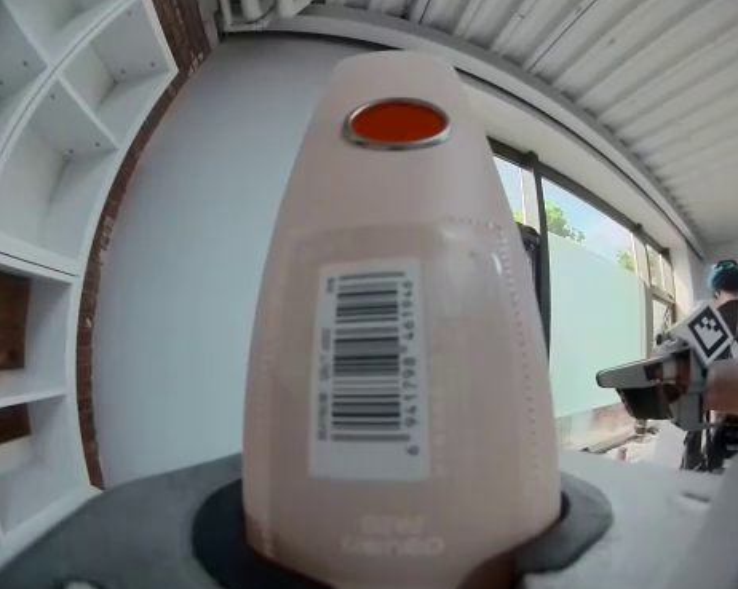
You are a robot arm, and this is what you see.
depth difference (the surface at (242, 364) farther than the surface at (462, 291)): 633 millimeters
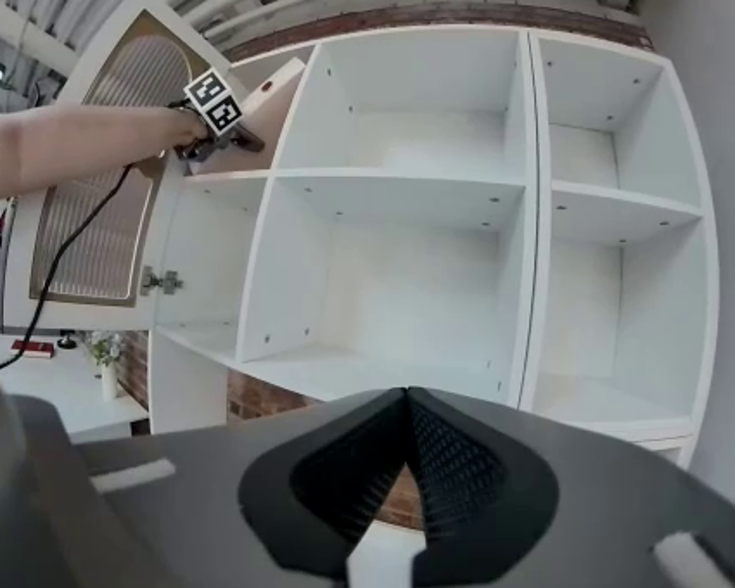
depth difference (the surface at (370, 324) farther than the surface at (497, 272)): 113 millimeters
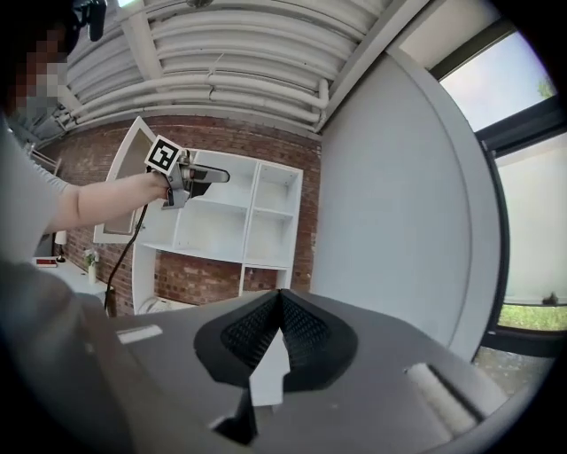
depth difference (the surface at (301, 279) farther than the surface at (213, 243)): 212 millimeters
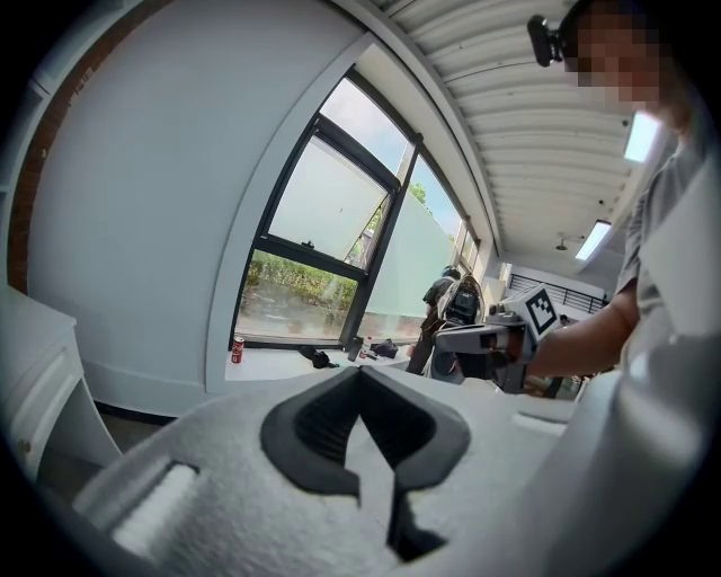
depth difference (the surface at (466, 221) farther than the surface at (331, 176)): 1382 millimeters
